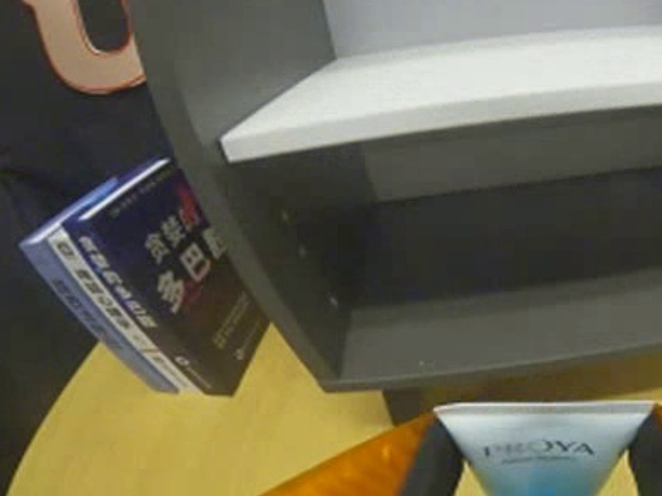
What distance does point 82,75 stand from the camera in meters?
0.838

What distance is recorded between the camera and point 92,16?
0.774 meters

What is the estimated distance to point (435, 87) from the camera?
296 mm

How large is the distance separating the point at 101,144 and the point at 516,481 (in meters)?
0.936

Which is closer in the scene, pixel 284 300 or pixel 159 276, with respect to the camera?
pixel 284 300

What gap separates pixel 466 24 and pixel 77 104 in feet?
2.302

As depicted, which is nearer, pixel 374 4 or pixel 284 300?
pixel 284 300

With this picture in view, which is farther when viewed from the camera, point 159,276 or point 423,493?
point 159,276

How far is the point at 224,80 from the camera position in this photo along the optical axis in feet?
0.988

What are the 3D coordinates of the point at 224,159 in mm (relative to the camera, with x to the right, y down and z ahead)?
(-59, -52, 294)

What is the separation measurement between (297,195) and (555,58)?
0.679ft

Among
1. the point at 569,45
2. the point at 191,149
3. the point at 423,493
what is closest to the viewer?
the point at 423,493

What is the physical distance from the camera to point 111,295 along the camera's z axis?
1.591 feet

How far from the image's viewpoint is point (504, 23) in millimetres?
476

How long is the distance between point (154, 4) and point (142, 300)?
12.50 inches

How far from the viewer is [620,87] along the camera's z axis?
0.235m

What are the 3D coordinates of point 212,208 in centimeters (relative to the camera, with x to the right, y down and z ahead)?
(-6.4, -2.2, 29.0)

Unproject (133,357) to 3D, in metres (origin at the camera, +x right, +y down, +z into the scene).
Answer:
(-0.219, 0.128, 0.564)

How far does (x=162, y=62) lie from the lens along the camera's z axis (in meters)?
0.245

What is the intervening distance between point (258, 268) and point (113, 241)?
20.3 cm

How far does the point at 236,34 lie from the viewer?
0.318 m

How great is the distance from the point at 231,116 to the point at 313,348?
0.576 ft

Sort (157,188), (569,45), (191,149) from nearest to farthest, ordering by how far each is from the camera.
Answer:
(191,149)
(569,45)
(157,188)
